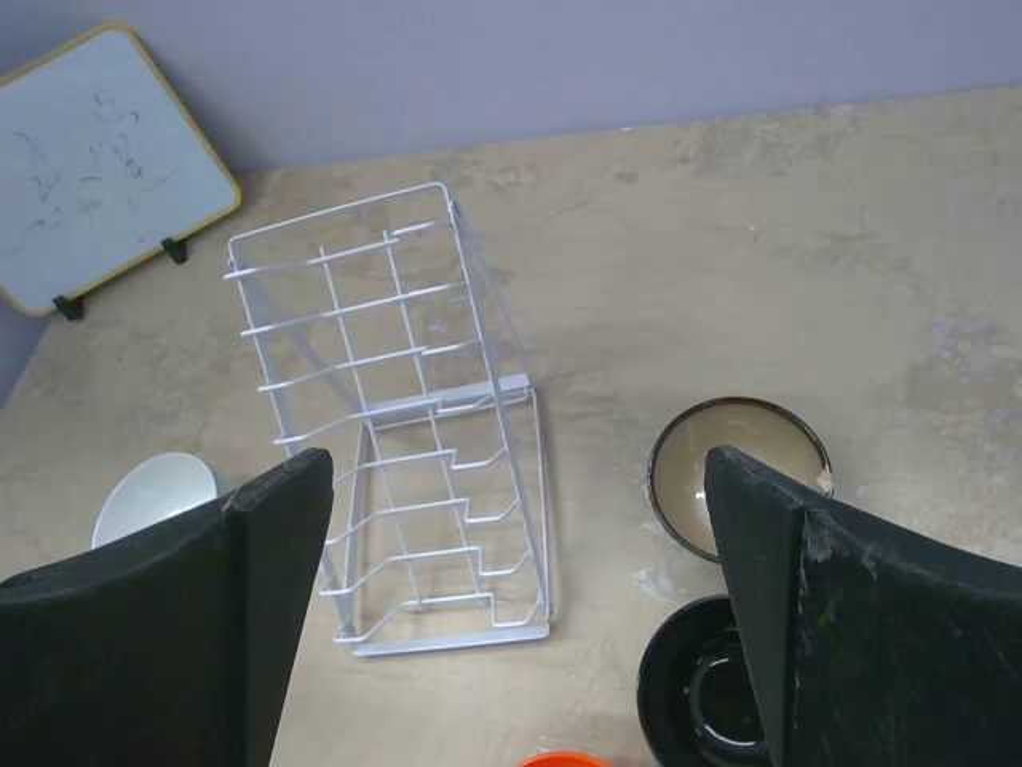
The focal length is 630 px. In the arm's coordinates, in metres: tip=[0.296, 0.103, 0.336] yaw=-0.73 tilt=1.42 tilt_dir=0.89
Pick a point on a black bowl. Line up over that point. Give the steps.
Black bowl: at (697, 702)
Where the gripper would land: (655, 644)
Offset right in the picture ~ 0.024 m
Offset up in the picture ~ -0.036 m
Picture right, in the arm's axes = (cos(yaw), sin(yaw)) = (cos(-0.73), sin(-0.73)) = (0.745, -0.667)
Picture up, in the arm's axes = (-sin(yaw), cos(yaw)) = (0.667, 0.745)
Move = offset right * picture right + offset up * picture up = 0.024 * (0.745, -0.667) + (-0.036) * (0.667, 0.745) = (-0.006, -0.043) m
New position = tip + move = (0.296, 0.103) + (-0.006, -0.043) = (0.290, 0.060) m
Distance to move = sqrt((-0.006)**2 + (-0.043)**2) = 0.043 m
Lined up before the move (within 0.02 m)? 0.043 >= 0.02, so no
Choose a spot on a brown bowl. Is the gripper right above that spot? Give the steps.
Brown bowl: at (764, 430)
Where the gripper would land: (655, 644)
Offset right in the picture ~ 0.090 m
Offset up in the picture ~ 0.126 m
Picture right, in the arm's axes = (cos(yaw), sin(yaw)) = (cos(-0.73), sin(-0.73)) = (0.745, -0.667)
Picture up, in the arm's axes = (-sin(yaw), cos(yaw)) = (0.667, 0.745)
Move = offset right * picture right + offset up * picture up = 0.090 * (0.745, -0.667) + 0.126 * (0.667, 0.745) = (0.151, 0.034) m
New position = tip + move = (0.296, 0.103) + (0.151, 0.034) = (0.447, 0.137) m
Distance to move = sqrt(0.151**2 + 0.034**2) = 0.155 m
Lined up (within 0.02 m)? 0.155 >= 0.02, so no
